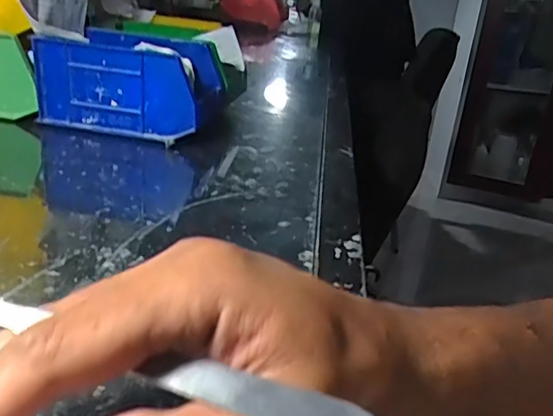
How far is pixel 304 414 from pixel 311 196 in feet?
1.092

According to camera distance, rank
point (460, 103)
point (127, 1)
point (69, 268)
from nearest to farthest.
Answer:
point (69, 268) < point (127, 1) < point (460, 103)

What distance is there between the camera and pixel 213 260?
150mm

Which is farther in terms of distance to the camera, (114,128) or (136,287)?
(114,128)

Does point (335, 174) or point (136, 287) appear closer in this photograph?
point (136, 287)

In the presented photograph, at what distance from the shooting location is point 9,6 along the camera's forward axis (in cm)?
52.9

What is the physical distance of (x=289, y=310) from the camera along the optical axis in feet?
0.497

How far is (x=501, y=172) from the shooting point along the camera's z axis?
2.774 meters

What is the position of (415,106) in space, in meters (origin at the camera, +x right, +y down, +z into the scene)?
(0.266, -0.195, 1.072)

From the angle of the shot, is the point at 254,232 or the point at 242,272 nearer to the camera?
the point at 242,272

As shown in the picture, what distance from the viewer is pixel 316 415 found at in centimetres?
13.7

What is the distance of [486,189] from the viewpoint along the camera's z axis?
2773 millimetres

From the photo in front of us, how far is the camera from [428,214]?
2.656 metres

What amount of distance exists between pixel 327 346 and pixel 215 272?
0.123 ft

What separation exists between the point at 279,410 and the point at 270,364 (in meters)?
0.013

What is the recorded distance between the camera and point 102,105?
1.810 ft

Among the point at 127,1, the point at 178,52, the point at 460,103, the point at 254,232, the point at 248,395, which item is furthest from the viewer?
the point at 460,103

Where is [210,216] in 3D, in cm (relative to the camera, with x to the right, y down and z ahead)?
(-4.7, 0.6, 40.4)

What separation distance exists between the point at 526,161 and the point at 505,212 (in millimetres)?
269

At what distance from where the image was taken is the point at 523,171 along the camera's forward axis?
2.730 meters

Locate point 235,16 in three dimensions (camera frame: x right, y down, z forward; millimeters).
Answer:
(-121, -559, 1632)

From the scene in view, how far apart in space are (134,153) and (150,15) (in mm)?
335

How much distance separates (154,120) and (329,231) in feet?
0.763
